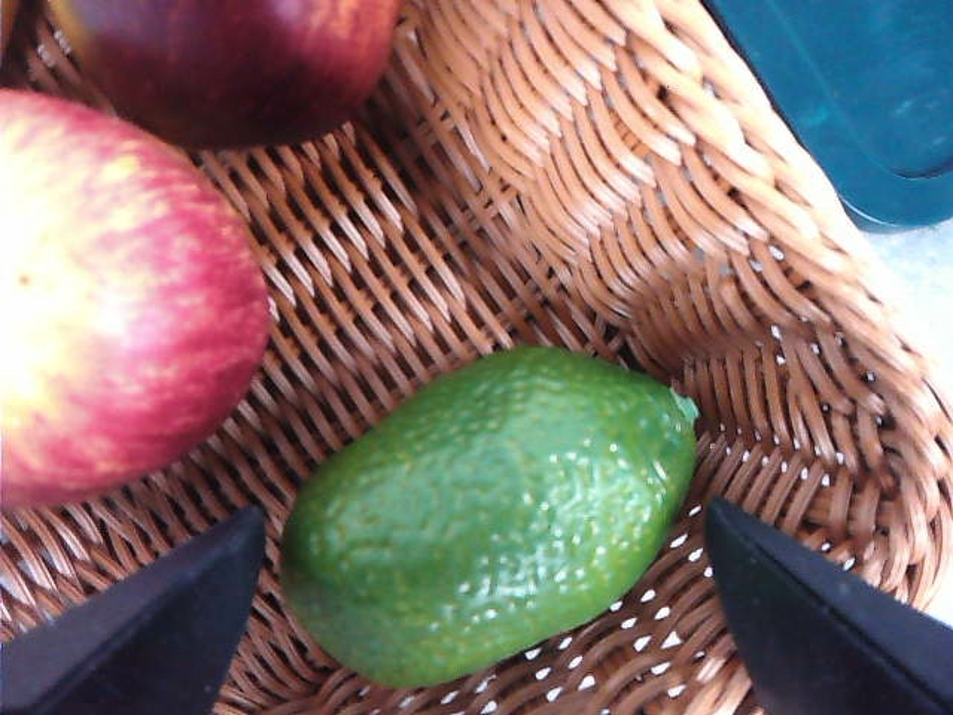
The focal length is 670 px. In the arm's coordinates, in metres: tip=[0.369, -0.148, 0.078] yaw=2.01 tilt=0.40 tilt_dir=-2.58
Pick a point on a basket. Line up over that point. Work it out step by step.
Basket: at (596, 195)
Spot straight below the gripper: (493, 520)
Offset right in the picture ≈ 0.021 m
Offset up in the picture ≈ 0.063 m
Picture right, in the arm's axes = (cos(yaw), sin(yaw)) = (cos(2.01), sin(2.01)) = (-0.425, 0.905)
Picture up, in the arm's axes = (-sin(yaw), cos(yaw)) = (-0.905, -0.425)
Move = offset right × picture right + offset up × picture up = 0.021 × (-0.425, 0.905) + 0.063 × (-0.905, -0.425) = (-0.066, -0.008) m
Goal = tip + move = (0.369, -0.148) + (-0.066, -0.008) = (0.303, -0.156) m
Length of the move = √((-0.066)² + (-0.008)²) = 0.066 m
Lined up before the move (within 0.02 m)? 0.066 ≥ 0.02, so no
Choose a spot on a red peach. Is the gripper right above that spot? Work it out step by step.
Red peach: at (121, 298)
Spot straight below the gripper: (493, 520)
Offset right in the picture ≈ -0.058 m
Offset up in the picture ≈ 0.039 m
Picture right, in the arm's axes = (cos(yaw), sin(yaw)) = (cos(2.01), sin(2.01)) = (-0.425, 0.905)
Picture up, in the arm's axes = (-sin(yaw), cos(yaw)) = (-0.905, -0.425)
Move = offset right × picture right + offset up × picture up = -0.058 × (-0.425, 0.905) + 0.039 × (-0.905, -0.425) = (-0.011, -0.069) m
Goal = tip + move = (0.369, -0.148) + (-0.011, -0.069) = (0.358, -0.217) m
Length of the move = √((-0.011)² + (-0.069)²) = 0.070 m
Lined up (within 0.02 m)? 0.070 ≥ 0.02, so no
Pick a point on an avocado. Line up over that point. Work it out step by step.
Avocado: at (492, 508)
Spot straight below the gripper: (493, 520)
Offset right in the picture ≈ 0.000 m
Offset up in the picture ≈ 0.003 m
Picture right, in the arm's axes = (cos(yaw), sin(yaw)) = (cos(2.01), sin(2.01)) = (-0.425, 0.905)
Picture up, in the arm's axes = (-sin(yaw), cos(yaw)) = (-0.905, -0.425)
Move = offset right × picture right + offset up × picture up = 0.000 × (-0.425, 0.905) + 0.003 × (-0.905, -0.425) = (-0.003, -0.001) m
Goal = tip + move = (0.369, -0.148) + (-0.003, -0.001) = (0.366, -0.149) m
Length of the move = √((-0.003)² + (-0.001)²) = 0.003 m
Lined up before the move (within 0.02 m)? 0.003 < 0.02, so yes
